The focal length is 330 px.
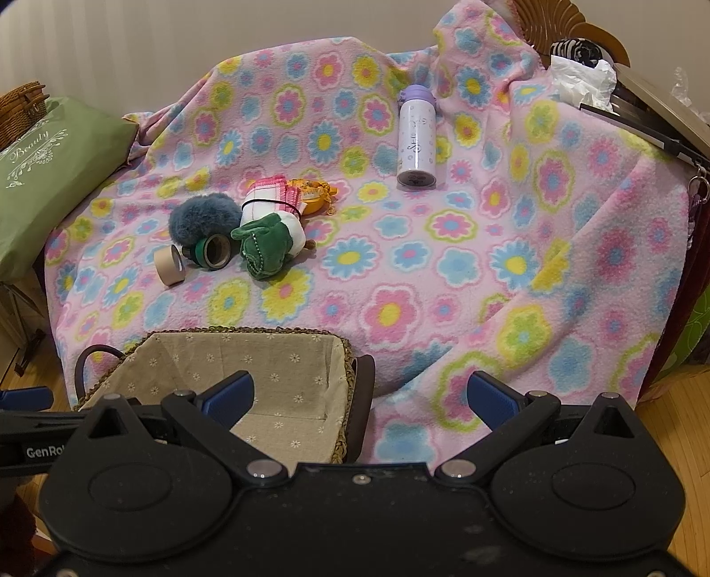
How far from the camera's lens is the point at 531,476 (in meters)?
0.050

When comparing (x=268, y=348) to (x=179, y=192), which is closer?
(x=268, y=348)

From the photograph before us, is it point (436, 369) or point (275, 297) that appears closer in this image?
point (436, 369)

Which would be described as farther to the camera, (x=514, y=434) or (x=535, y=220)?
(x=535, y=220)

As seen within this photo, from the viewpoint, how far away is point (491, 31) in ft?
1.281

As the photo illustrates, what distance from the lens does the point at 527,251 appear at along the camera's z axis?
34.3cm

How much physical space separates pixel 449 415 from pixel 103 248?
597mm

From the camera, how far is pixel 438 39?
0.442 metres

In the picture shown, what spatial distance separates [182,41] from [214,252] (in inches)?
20.74

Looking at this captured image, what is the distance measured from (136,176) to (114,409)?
29.18 inches

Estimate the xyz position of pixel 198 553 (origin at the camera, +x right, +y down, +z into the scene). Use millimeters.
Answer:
(-24, 38, 33)

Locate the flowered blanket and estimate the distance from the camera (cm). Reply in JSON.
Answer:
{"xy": [488, 249], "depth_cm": 37.3}

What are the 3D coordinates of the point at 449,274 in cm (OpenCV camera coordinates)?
(9.1, -1.9, 34.6)

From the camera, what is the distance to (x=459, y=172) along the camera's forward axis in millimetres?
499

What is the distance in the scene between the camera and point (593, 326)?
9.53 inches

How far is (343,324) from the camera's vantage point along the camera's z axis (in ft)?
1.061

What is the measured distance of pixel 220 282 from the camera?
0.358 meters

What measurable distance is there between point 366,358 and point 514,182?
0.309m
